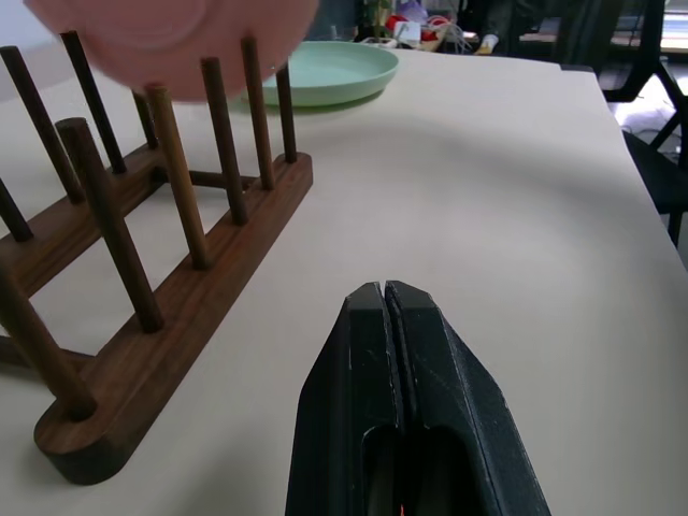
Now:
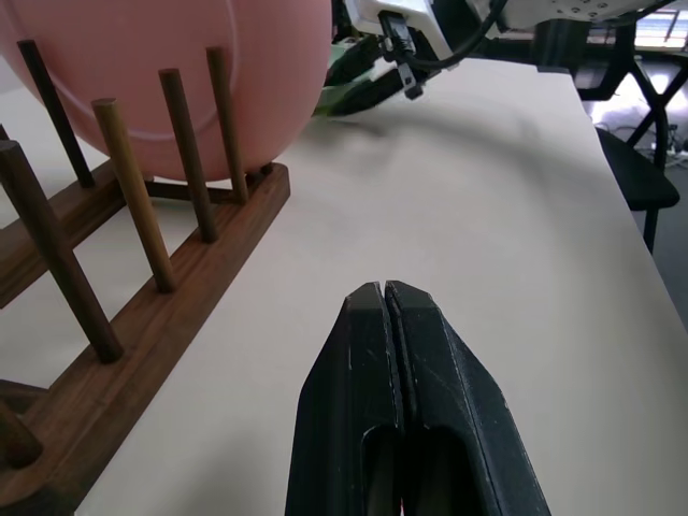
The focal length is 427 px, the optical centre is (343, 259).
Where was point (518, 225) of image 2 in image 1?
[539, 217]
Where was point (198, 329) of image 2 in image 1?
[230, 306]
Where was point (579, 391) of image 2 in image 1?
[599, 373]
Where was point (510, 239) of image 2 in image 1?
[531, 230]
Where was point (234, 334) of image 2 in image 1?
[265, 312]
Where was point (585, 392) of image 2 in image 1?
[604, 374]
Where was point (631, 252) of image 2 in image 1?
[652, 244]
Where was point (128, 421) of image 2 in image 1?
[168, 387]
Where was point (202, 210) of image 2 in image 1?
[235, 194]
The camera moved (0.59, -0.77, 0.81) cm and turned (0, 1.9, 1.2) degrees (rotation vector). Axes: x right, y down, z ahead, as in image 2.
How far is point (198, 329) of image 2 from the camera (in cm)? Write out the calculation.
Match in image 1: (230, 306)
Lens distortion: small
With the camera's turn undone = (230, 306) rotated by (0, -1.9, -1.2) degrees = (216, 309)
Shift in y = 309 - 329 = -20 px
Pixels from centre = 309 - 259 = 50 px
Depth = (focal length * move down - pixels from centre * move ahead) / shift = (427 * (-0.77) - 50 * 0.81) / (-20) = (-328.79 - 40.5) / (-20) = -369.29 / (-20) = 18.5 cm
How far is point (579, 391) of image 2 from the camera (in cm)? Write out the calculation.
Match in image 1: (599, 373)
Lens distortion: small
With the camera's turn undone = (599, 373) rotated by (0, -1.9, -1.2) degrees = (582, 366)
Shift in y = 366 - 391 = -25 px
Pixels from centre = 366 - 259 = 107 px
Depth = (focal length * move down - pixels from centre * move ahead) / shift = (427 * (-0.77) - 107 * 0.81) / (-25) = (-328.79 - 86.67) / (-25) = -415.46 / (-25) = 16.6 cm
